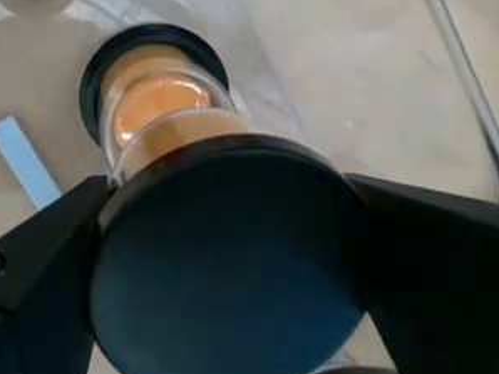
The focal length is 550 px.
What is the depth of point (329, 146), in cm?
20.5
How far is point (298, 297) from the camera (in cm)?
8.8
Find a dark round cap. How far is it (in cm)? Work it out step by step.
Location: (226, 311)
Endpoints: (95, 266), (351, 270)
Size in pixels = √((351 − 95)² + (270 − 266)²) = 256 px
Actual size ≈ 4.1 cm
Distance from the camera = focal length × actual size / size in pixels = 550 × 4.1 / 256 = 8.8 cm
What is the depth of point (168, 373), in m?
0.088
